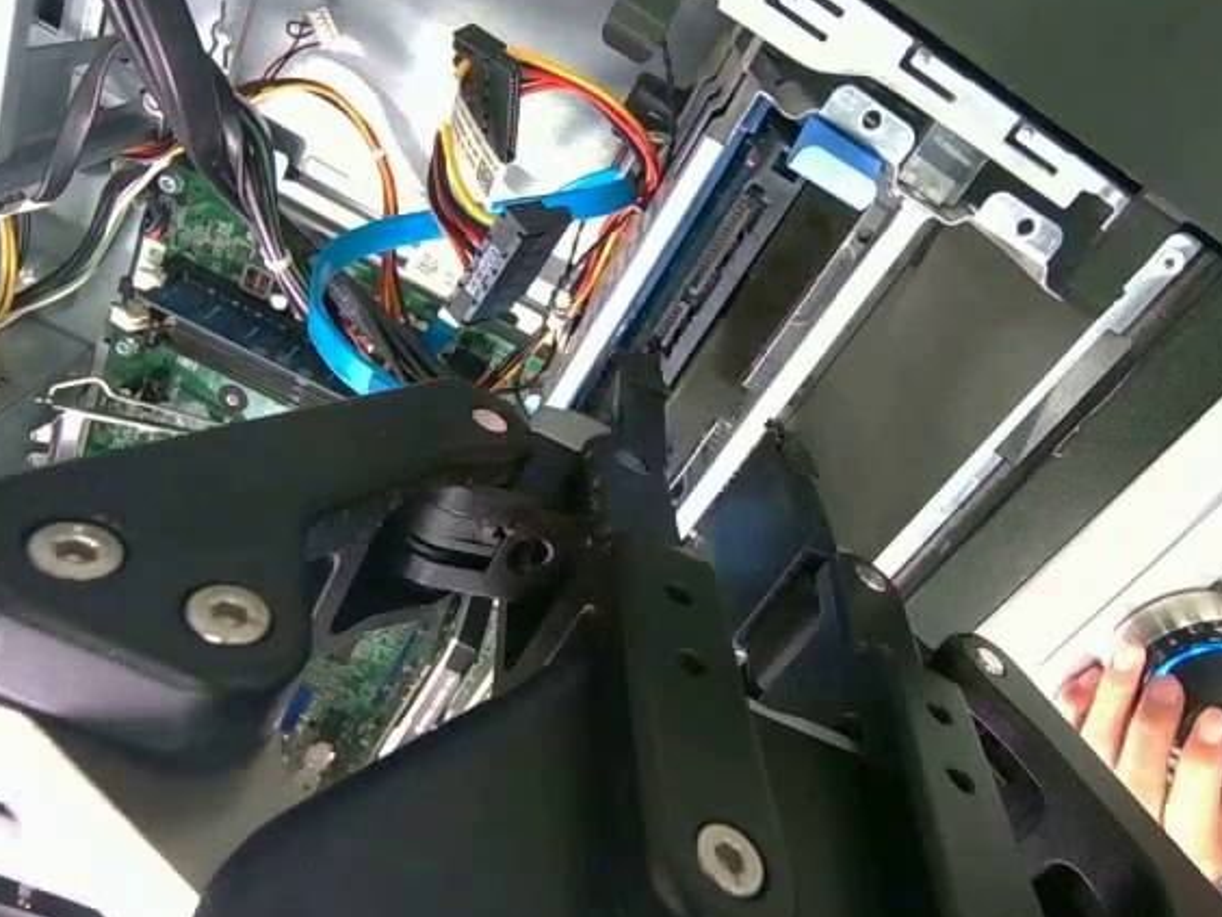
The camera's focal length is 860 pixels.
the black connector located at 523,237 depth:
13.9 centimeters
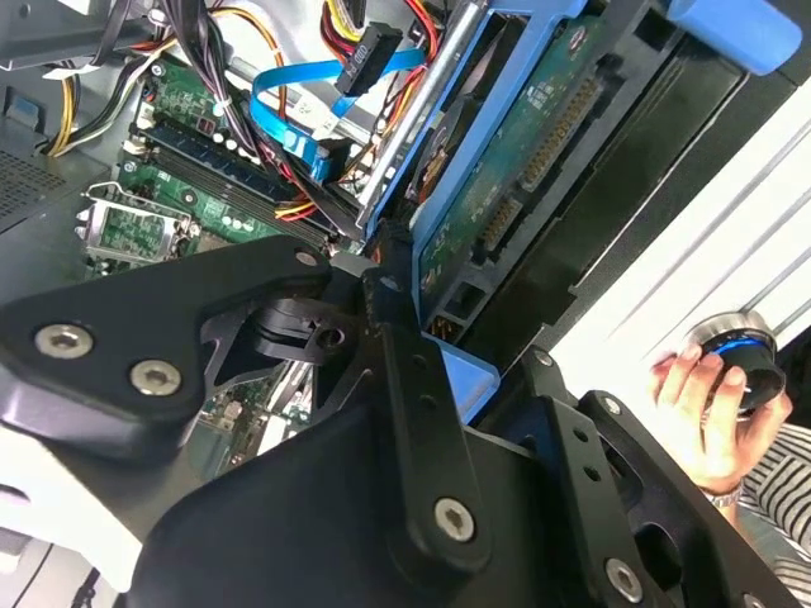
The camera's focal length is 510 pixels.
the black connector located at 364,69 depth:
15.8 centimeters
